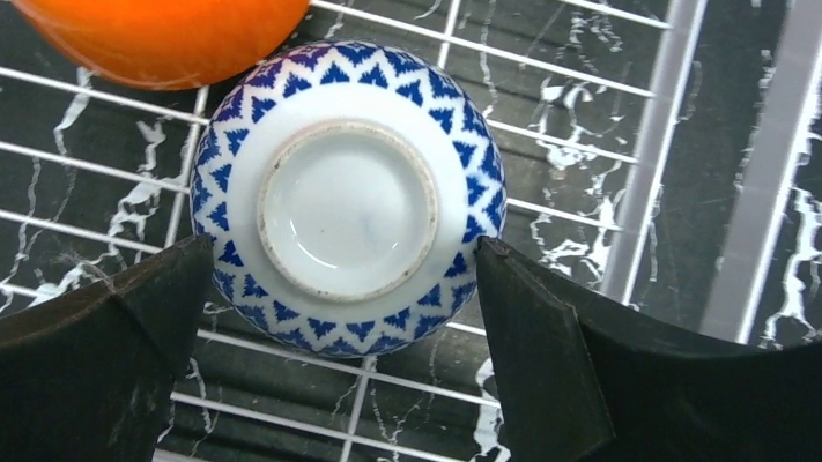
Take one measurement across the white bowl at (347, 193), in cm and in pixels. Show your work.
True span ≈ 9.5 cm
Edge pixels: (280, 339), (411, 54)
Apparent span = sqrt((411 - 280)^2 + (339 - 54)^2) = 314 px
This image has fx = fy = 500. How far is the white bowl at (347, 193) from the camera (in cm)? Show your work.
Distance from the camera = focal length * true span / apparent span = 500 * 9.5 / 314 = 15.1 cm
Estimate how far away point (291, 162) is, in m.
0.138
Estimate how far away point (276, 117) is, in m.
0.143
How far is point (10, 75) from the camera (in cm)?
22.5
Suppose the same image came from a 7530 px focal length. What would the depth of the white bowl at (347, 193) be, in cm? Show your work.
Distance from the camera = focal length * true span / apparent span = 7530 * 9.5 / 314 = 227.8 cm
